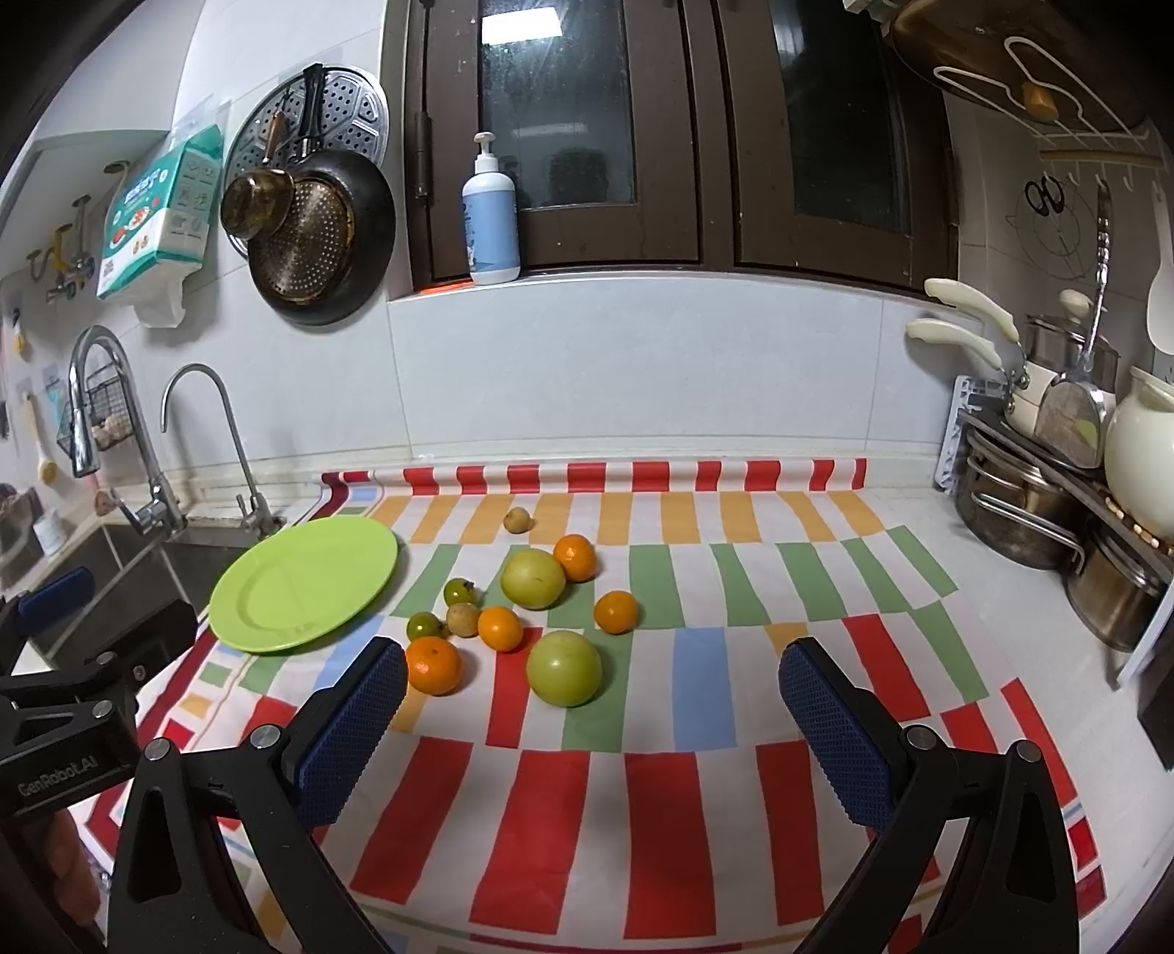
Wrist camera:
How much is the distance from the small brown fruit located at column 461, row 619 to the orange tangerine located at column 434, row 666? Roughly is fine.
56 mm.
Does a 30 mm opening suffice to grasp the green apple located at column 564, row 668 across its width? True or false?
False.
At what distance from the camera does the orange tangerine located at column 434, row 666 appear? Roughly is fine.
271 mm.
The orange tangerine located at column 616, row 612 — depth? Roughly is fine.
323 mm.
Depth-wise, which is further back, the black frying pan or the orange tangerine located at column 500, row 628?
The black frying pan.
